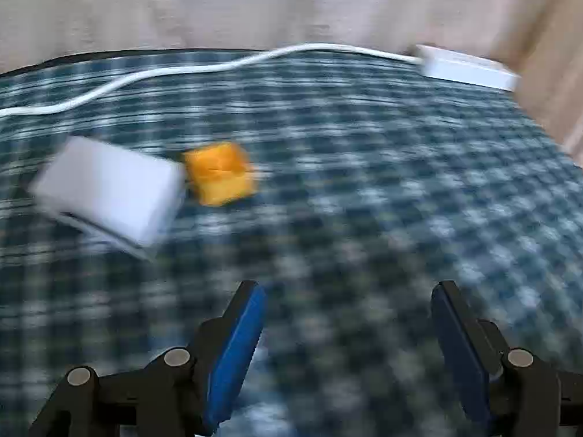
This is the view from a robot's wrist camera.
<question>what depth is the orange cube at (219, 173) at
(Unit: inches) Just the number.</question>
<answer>8.0</answer>
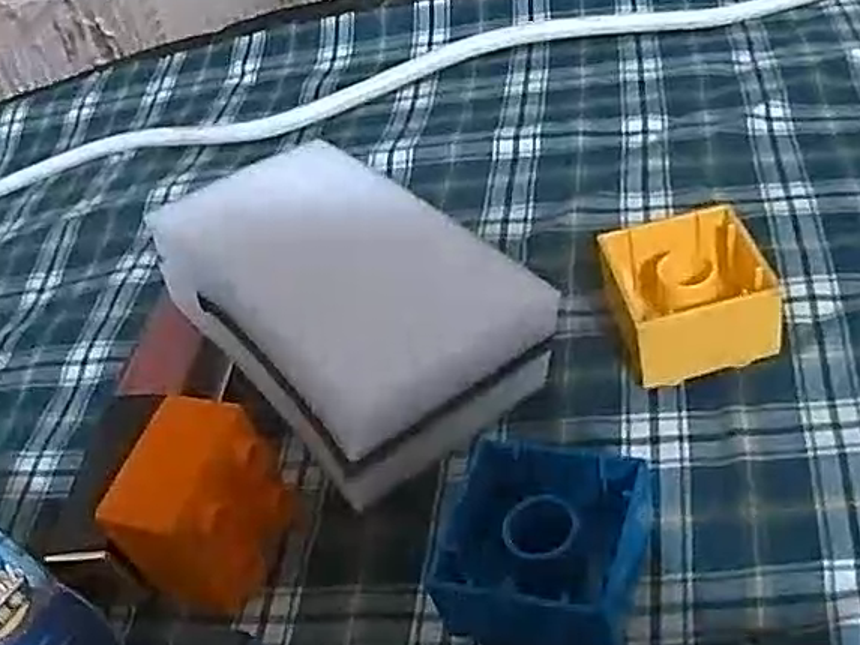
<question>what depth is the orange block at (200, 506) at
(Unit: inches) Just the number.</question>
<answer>6.4</answer>
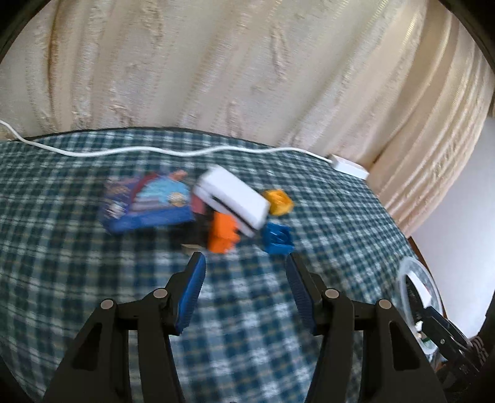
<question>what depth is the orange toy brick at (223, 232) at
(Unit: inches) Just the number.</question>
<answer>7.4</answer>
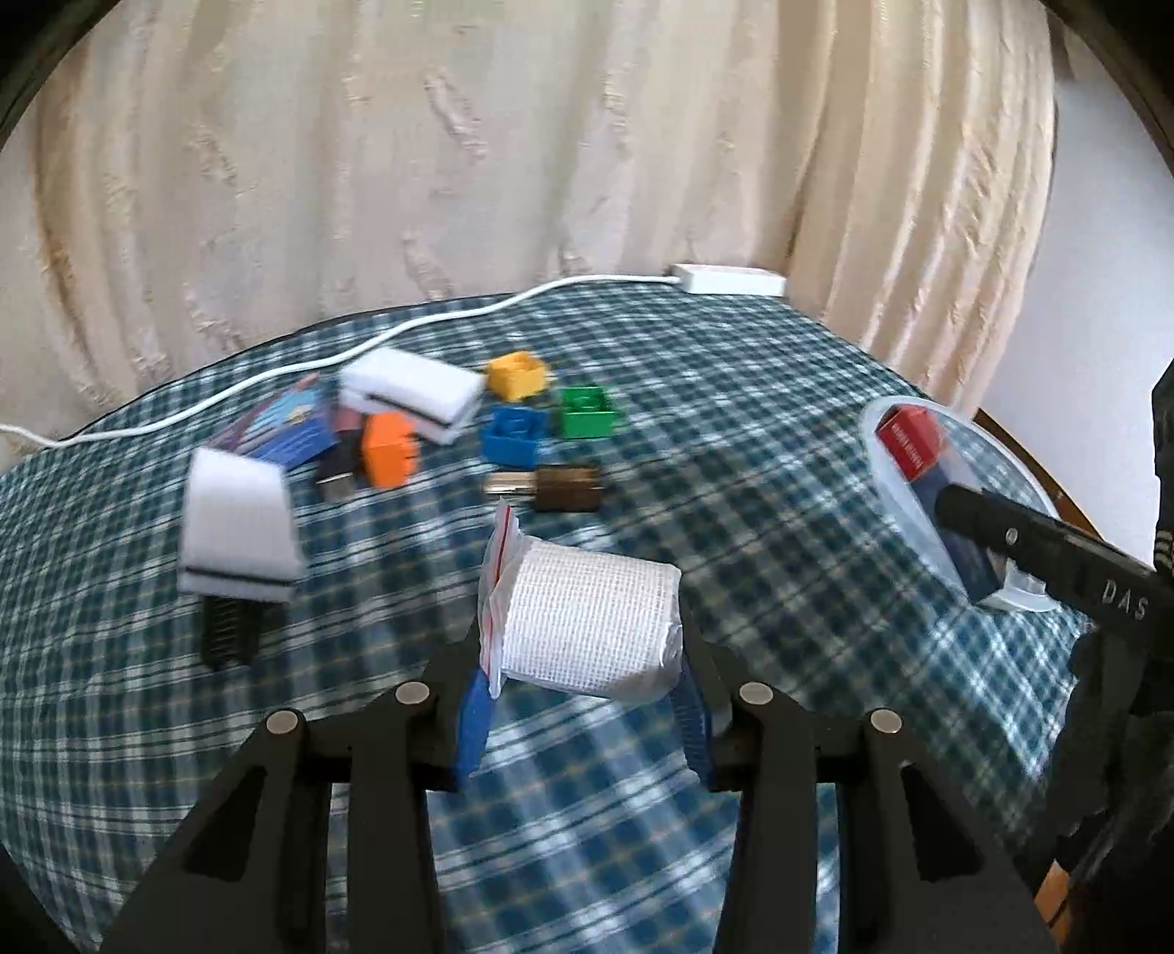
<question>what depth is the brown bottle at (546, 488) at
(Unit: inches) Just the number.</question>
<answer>8.9</answer>
